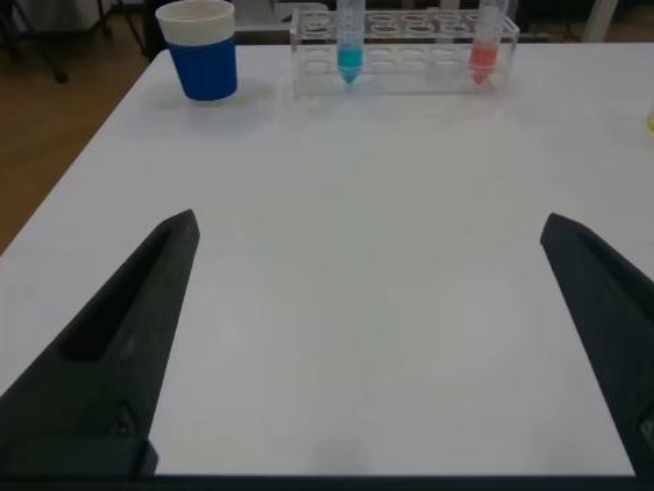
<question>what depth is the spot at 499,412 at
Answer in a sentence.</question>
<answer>I'd say 23.1 cm.</answer>
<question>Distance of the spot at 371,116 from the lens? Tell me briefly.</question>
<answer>Around 46.1 cm.</answer>
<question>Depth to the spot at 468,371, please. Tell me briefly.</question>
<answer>Roughly 24.8 cm from the viewpoint.</answer>
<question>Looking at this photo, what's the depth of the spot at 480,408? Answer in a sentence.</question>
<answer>That's 23.2 cm.</answer>
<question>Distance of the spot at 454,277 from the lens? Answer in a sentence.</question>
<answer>The camera is 29.9 cm from the spot at 454,277.</answer>
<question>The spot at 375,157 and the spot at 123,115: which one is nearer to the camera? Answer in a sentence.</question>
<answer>The nearer one is the spot at 375,157.</answer>
